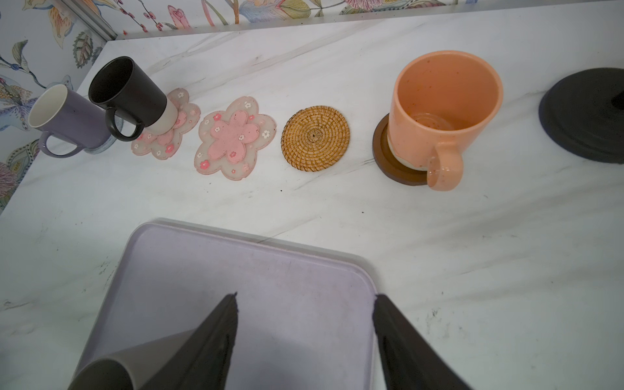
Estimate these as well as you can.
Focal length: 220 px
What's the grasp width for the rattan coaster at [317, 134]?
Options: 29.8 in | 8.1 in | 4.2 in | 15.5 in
4.2 in
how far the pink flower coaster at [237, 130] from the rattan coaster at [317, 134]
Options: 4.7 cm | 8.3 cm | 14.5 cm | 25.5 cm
14.5 cm
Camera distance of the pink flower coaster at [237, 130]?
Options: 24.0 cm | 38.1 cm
38.1 cm
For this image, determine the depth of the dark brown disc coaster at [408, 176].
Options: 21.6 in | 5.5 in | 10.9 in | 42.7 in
10.9 in
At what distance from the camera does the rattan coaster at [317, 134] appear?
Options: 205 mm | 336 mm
336 mm
